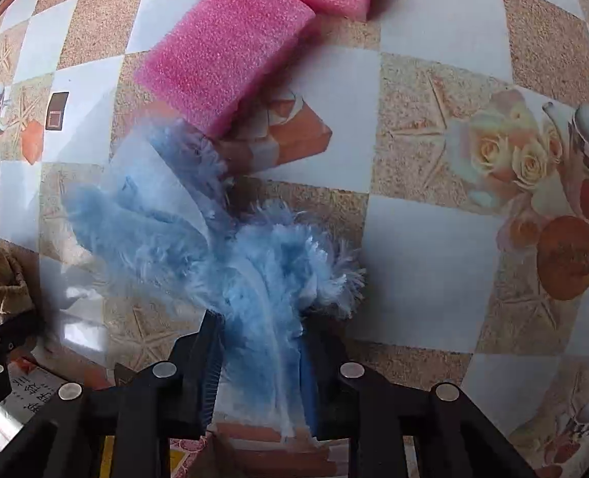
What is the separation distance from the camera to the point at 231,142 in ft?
0.42

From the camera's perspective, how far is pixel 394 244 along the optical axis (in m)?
0.12

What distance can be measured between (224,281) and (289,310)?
23mm

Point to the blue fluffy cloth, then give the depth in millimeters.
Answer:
[205,248], 98 millimeters

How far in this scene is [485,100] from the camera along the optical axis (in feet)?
0.36

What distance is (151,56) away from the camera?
105 millimetres

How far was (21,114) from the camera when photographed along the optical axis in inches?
5.81

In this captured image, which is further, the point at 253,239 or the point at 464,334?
the point at 464,334

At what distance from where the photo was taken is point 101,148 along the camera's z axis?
140 millimetres

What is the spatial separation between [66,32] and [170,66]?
127 mm

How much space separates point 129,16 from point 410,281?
20.2 cm

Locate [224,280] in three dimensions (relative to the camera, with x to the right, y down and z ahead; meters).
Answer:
(-0.022, 0.014, 0.098)

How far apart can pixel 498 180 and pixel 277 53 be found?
0.346 ft

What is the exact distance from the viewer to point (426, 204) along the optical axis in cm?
12.1

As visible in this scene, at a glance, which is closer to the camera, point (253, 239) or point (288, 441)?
point (253, 239)

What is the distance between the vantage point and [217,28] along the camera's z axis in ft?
0.33

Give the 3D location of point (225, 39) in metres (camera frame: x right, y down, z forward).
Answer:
(-0.025, -0.078, 0.103)

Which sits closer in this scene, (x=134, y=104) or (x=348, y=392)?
(x=348, y=392)
